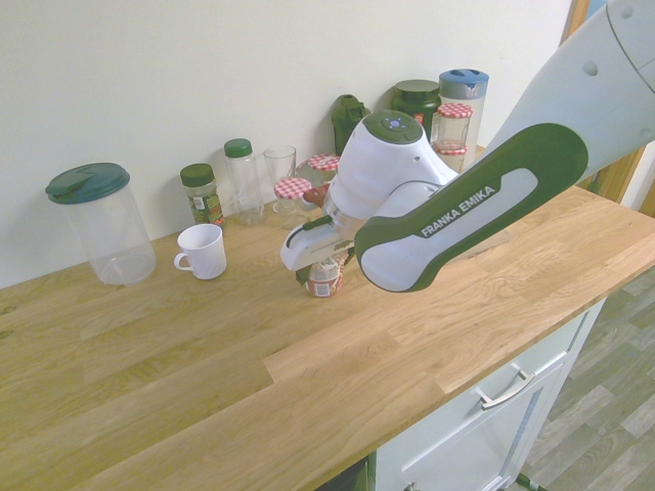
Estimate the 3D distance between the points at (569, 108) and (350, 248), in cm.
44.2
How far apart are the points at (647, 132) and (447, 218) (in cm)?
15.8
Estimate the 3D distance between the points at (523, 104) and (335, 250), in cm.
36.2
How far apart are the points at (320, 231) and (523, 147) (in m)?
0.312
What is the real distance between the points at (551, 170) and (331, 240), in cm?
34.2
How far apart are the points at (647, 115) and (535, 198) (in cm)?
9.1
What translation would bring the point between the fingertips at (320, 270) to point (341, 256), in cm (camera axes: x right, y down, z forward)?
3.8, -2.6, 0.2
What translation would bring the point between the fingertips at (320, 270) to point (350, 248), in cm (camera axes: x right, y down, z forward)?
5.3, -4.2, -3.3
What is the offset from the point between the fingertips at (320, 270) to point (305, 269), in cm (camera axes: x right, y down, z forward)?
-2.4, -0.7, -8.4
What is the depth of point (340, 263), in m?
0.755
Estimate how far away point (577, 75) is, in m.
0.300
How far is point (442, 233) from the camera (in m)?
0.386
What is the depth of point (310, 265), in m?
0.654
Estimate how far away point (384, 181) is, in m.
0.483
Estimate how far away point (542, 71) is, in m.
0.335
